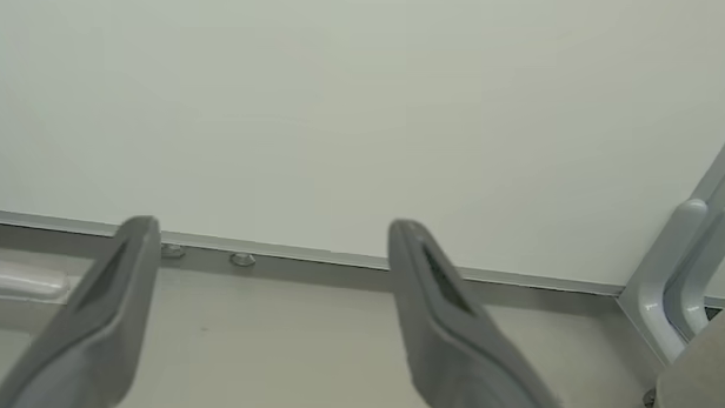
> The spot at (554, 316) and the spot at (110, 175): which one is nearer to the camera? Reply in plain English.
Of the spot at (110, 175) and the spot at (554, 316), the one nearer the lens is the spot at (110, 175).
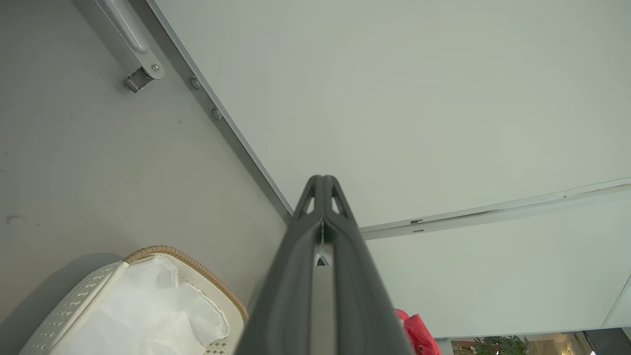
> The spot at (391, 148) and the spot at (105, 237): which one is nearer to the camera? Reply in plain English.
Of the spot at (105, 237) and the spot at (391, 148), the one nearer the lens is the spot at (105, 237).
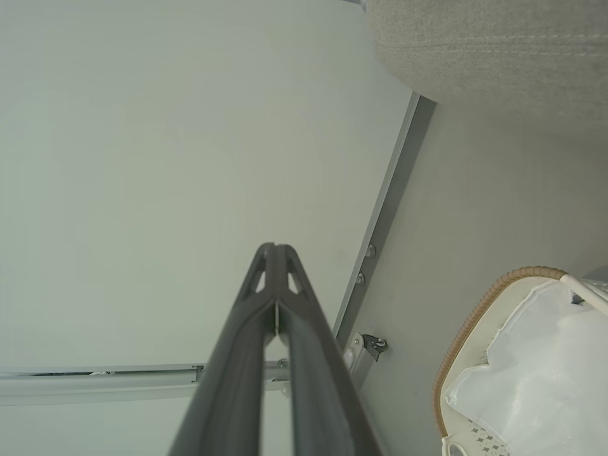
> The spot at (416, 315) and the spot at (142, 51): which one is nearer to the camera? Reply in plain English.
Of the spot at (142, 51) and the spot at (416, 315), the one nearer the lens is the spot at (142, 51).
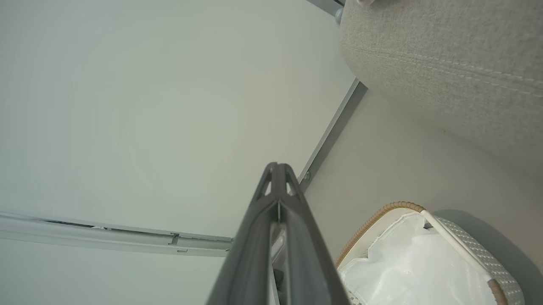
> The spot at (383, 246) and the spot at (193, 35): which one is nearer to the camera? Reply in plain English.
Of the spot at (193, 35) and the spot at (383, 246), the one nearer the lens is the spot at (383, 246).
